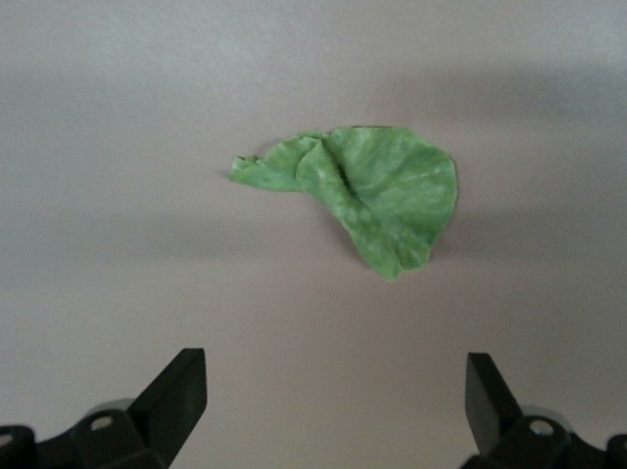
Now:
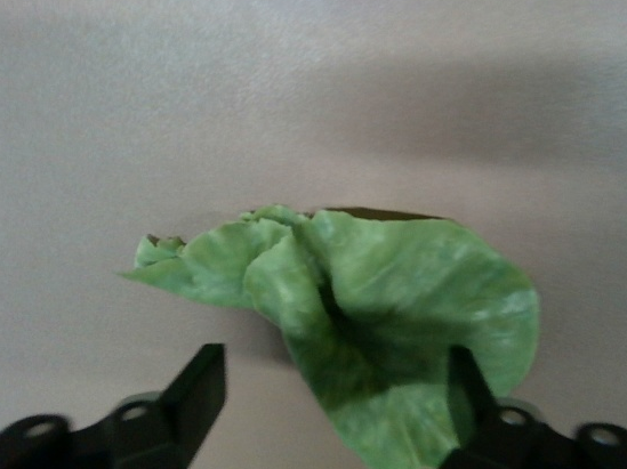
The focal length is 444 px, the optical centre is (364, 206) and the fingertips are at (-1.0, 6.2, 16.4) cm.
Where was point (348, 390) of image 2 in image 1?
[359, 222]
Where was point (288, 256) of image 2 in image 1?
[320, 153]
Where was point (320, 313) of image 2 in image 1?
[340, 182]
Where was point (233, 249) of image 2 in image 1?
[290, 154]
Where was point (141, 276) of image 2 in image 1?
[237, 178]
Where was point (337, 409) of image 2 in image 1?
[354, 231]
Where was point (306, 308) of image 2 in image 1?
[333, 179]
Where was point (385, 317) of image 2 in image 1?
[375, 181]
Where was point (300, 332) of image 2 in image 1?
[331, 193]
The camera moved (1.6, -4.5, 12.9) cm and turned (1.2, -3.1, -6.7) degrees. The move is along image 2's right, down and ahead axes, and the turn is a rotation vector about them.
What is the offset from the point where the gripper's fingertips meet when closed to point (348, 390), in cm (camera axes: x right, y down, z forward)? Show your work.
Same point in image 1: (359, 222)
Lens distortion: small
Without the rotation = (359, 222) rotated by (-1.2, 3.1, 6.7) degrees = (381, 232)
Shift in y = 232 - 390 = -158 px
Pixels from centre = 232 - 206 = 26 px
Depth = (focal length * move down - pixels from centre * move ahead) / shift = (444 * (-4.5) - 26 * 12.9) / (-158) = (-1998 - 335.4) / (-158) = -2333.4 / (-158) = 14.8 cm
Right of the camera = (x - centre x) * depth / focal length = (348 - 364) * 14.8 / 444 = -0.5 cm
Down from the camera = (y - centre y) * depth / focal length = (390 - 206) * 14.8 / 444 = 6.1 cm
From the fingertips = (right, down, depth) - fingertips = (-0.5, 6.1, 14.8) - (-1.0, 6.2, 16.4) = (0.5, -0.1, -1.6) cm
Would the fingertips close on that exact spot? yes
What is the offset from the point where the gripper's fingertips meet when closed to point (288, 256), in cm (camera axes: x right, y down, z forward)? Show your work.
Same point in image 1: (320, 153)
Lens distortion: small
Without the rotation = (320, 153) rotated by (-1.2, 3.1, 6.7) degrees = (350, 159)
Shift in y = 159 - 256 = -97 px
Pixels from centre = 159 - 206 = -47 px
Depth = (focal length * move down - pixels from centre * move ahead) / shift = (444 * (-4.5) - (-47) * 12.9) / (-97) = (-1998 - (-606.3)) / (-97) = -1391.7 / (-97) = 14.3 cm
Right of the camera = (x - centre x) * depth / focal length = (288 - 364) * 14.3 / 444 = -2.4 cm
Down from the camera = (y - centre y) * depth / focal length = (256 - 206) * 14.3 / 444 = 1.6 cm
From the fingertips = (right, down, depth) - fingertips = (-2.4, 1.6, 14.3) - (-1.0, 6.2, 16.4) = (-1.4, -4.6, -2.1) cm
Would the fingertips close on that exact spot? no
